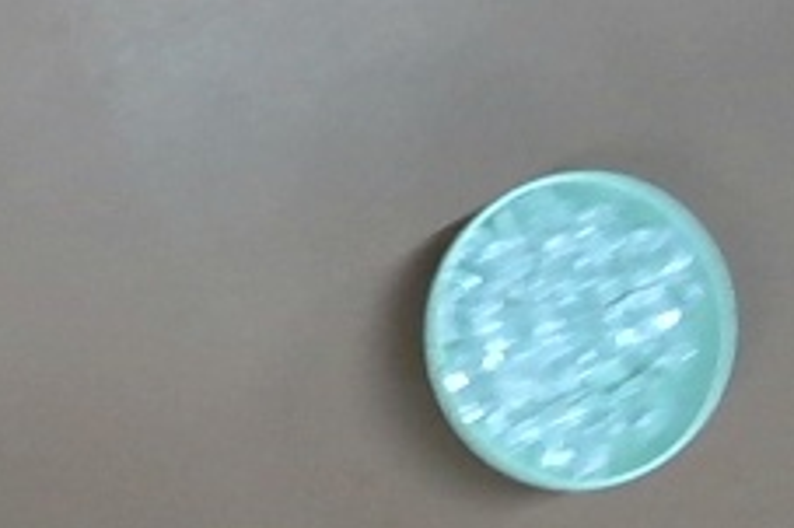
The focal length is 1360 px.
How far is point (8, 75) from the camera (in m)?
0.601
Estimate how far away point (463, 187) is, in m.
0.624
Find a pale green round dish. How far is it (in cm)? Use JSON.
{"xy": [578, 333], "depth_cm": 58.8}
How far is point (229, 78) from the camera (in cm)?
61.3
